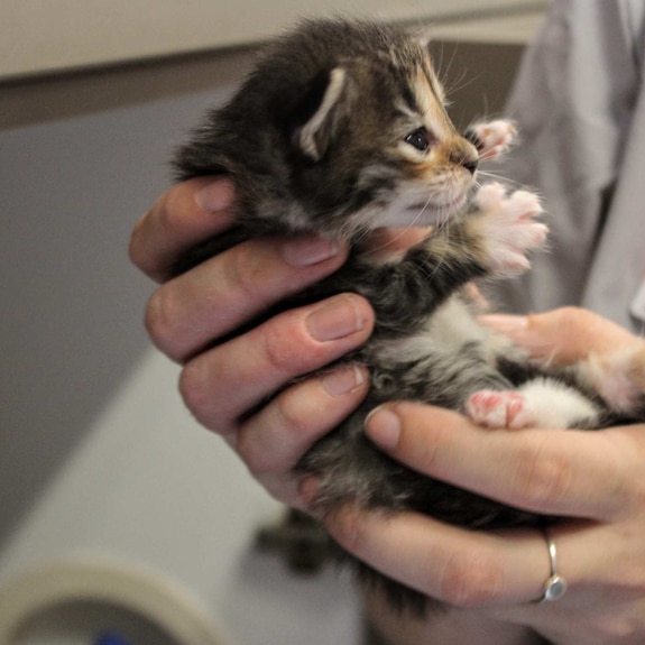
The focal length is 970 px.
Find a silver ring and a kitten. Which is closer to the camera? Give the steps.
Silver ring: at (554, 578), depth: about 24.0 cm
Kitten: at (430, 339), depth: about 26.9 cm
Comparison: 24.0 < 26.9
Closer: silver ring
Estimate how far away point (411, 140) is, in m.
0.236
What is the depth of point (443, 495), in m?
0.260
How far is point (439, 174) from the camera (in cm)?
23.5
